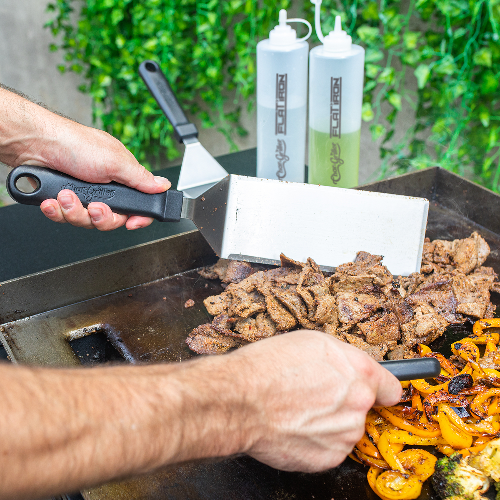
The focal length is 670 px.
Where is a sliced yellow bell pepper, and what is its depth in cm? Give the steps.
Position in the image: (410, 426)
Edge pixels: (374, 408), (440, 435)
Size in pixels = sqrt((440 - 374)^2 + (435 - 408)^2) = 71 px
True size: about 5.9 cm
Depth = focal length * true size / size in pixels = 670 * 5.9 / 71 = 55.7 cm
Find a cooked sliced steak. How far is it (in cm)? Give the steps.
Position in the image: (211, 341)
Edge pixels: (187, 338), (247, 343)
Size in pixels = sqrt((247 - 187)^2 + (343 - 338)^2) = 60 px
True size: about 5.7 cm
Depth = focal length * true size / size in pixels = 670 * 5.7 / 60 = 63.6 cm
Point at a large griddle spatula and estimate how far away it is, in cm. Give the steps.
Position in the image: (265, 216)
Edge pixels: (7, 186), (424, 234)
Size in pixels = sqrt((424 - 7)^2 + (234 - 186)^2) = 420 px
True size: about 43.6 cm
Depth = focal length * true size / size in pixels = 670 * 43.6 / 420 = 69.6 cm
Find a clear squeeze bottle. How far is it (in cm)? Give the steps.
Position in the image: (282, 102)
Edge pixels: (281, 180), (284, 10)
Size in pixels = sqrt((284 - 281)^2 + (180 - 10)^2) = 170 px
True size: about 19.9 cm
Depth = focal length * true size / size in pixels = 670 * 19.9 / 170 = 78.4 cm
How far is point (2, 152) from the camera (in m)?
0.69
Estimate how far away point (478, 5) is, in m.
0.93
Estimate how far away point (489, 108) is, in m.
1.02
